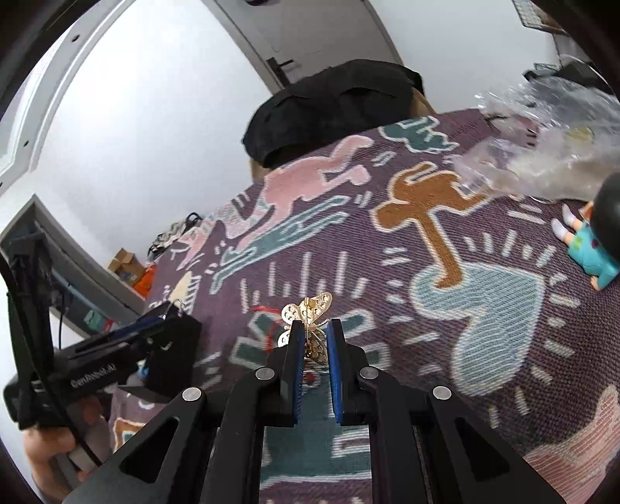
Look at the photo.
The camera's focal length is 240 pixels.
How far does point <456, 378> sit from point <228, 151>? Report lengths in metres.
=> Close to 1.763 m.
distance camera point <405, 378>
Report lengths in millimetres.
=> 141 mm from the camera.
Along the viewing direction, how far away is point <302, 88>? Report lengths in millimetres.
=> That's 500 mm.
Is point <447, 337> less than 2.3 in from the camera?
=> no
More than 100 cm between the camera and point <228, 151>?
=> yes
